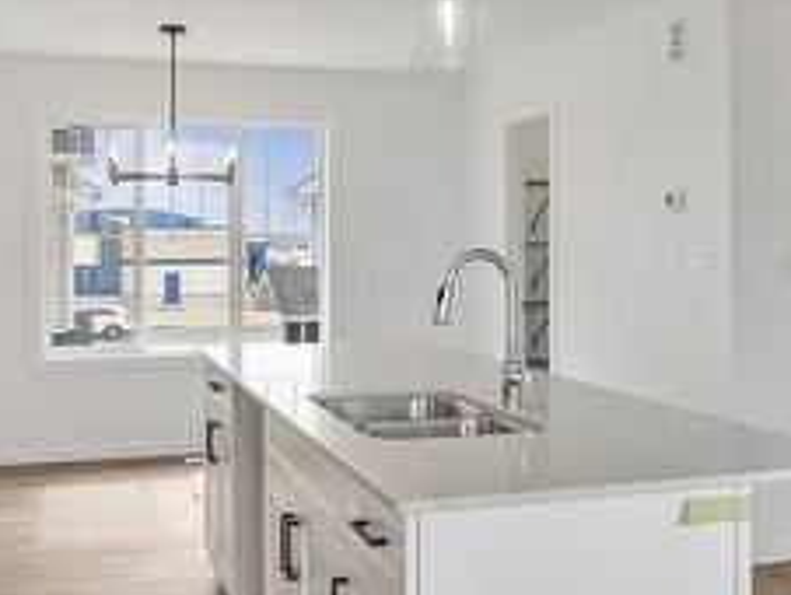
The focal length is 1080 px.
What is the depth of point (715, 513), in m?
1.871
